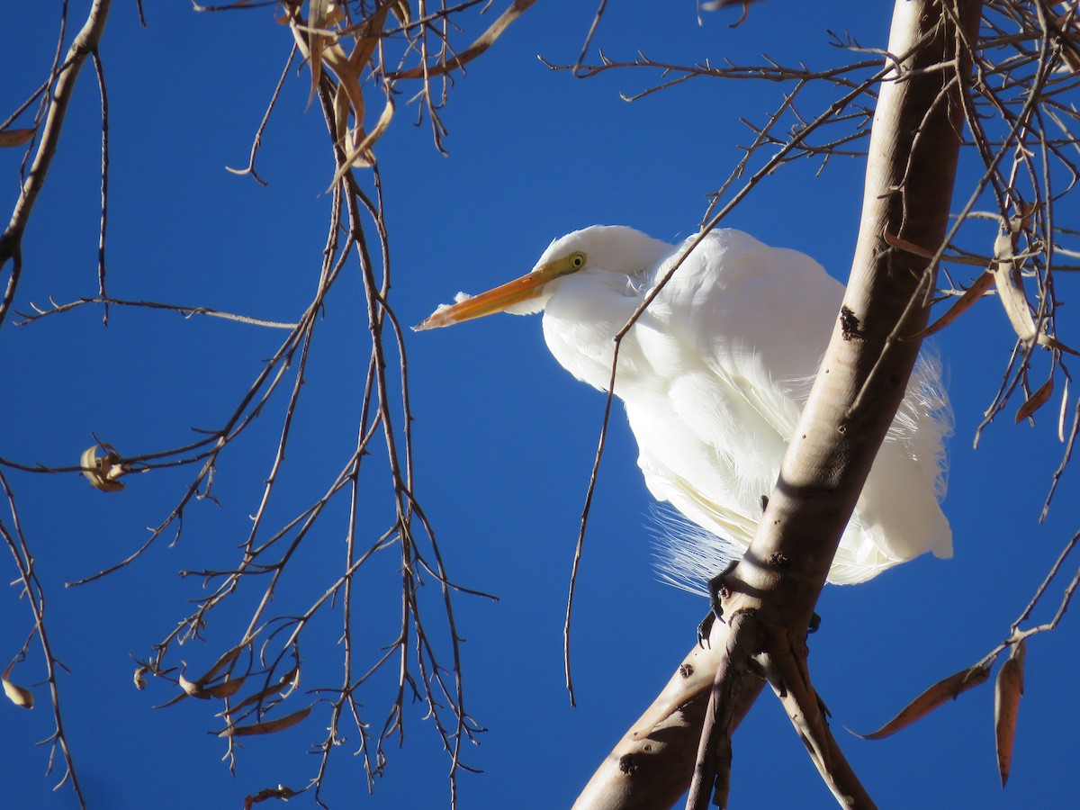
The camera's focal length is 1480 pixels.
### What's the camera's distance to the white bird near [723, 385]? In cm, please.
around 113.7 cm

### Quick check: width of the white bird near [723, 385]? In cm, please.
around 26.7 cm

